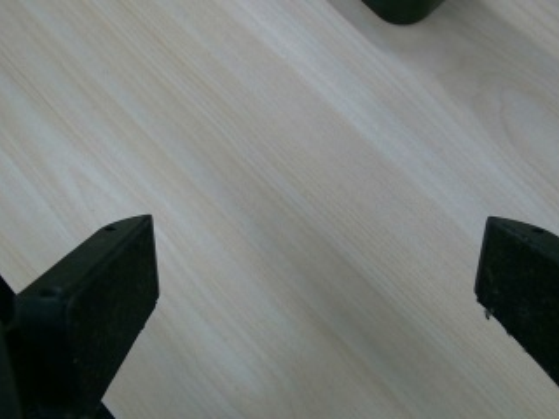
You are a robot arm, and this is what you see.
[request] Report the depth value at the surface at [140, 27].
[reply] 21.6 cm
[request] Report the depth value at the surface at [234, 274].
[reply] 19.4 cm
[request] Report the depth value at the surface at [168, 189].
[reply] 20.3 cm
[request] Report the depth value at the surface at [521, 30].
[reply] 20.0 cm
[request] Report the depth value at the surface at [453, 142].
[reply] 19.4 cm
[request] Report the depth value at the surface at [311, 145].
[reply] 20.0 cm
